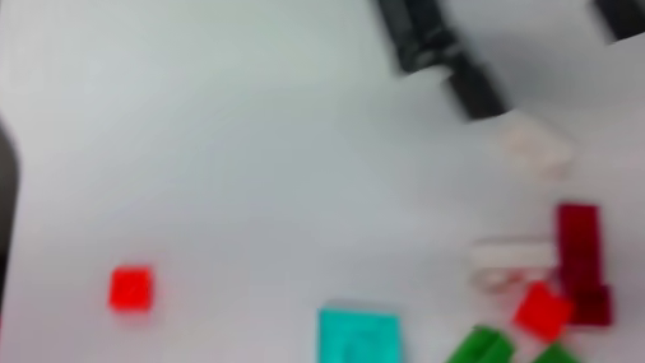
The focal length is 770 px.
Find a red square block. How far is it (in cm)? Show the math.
Location: (544, 312)
Opposite edges: (532, 333), (554, 295)
Size in pixels = √((554 − 532)² + (333 − 295)²) = 44 px
Actual size ≈ 1.7 cm
Depth = focal length × actual size ÷ size in pixels = 770 × 1.7 ÷ 44 = 29.8 cm
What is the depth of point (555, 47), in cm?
36.9
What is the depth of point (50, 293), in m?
0.319
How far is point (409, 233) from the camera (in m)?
0.322
